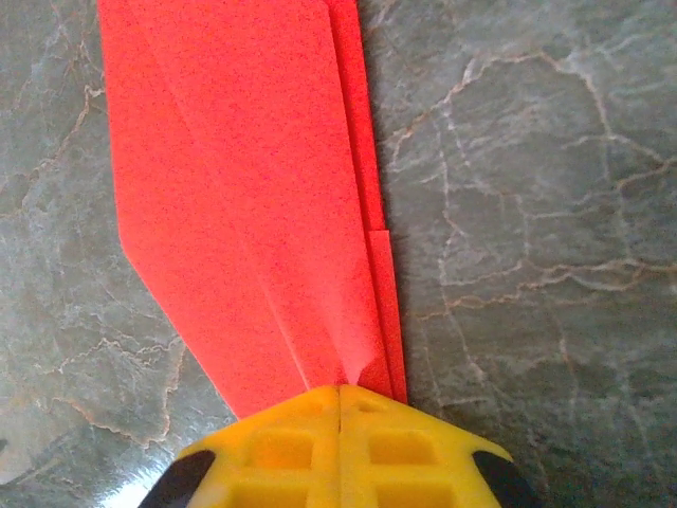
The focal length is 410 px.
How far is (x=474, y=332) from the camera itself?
7.6 cm

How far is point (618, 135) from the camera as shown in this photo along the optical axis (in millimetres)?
60

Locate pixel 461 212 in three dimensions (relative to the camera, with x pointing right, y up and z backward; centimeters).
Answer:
(2.2, 0.7, -7.5)

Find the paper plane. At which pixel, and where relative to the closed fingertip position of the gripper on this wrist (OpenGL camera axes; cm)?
[255, 191], offset (-2.0, 4.9, -0.2)

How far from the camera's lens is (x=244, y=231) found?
0.328 feet

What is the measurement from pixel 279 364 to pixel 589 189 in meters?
0.077

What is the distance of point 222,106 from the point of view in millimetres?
96

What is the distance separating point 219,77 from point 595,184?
80mm

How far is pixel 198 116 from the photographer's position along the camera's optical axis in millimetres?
101

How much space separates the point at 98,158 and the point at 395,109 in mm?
116

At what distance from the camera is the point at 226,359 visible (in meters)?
0.113

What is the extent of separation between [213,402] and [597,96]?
121mm

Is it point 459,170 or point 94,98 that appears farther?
point 94,98

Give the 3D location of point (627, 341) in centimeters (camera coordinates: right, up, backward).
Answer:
(4.4, -1.4, -6.3)

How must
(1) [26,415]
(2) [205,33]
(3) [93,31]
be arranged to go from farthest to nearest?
(1) [26,415]
(3) [93,31]
(2) [205,33]

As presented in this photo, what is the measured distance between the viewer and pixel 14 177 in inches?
7.47

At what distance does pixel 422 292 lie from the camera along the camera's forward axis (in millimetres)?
81

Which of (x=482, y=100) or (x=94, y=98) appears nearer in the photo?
(x=482, y=100)
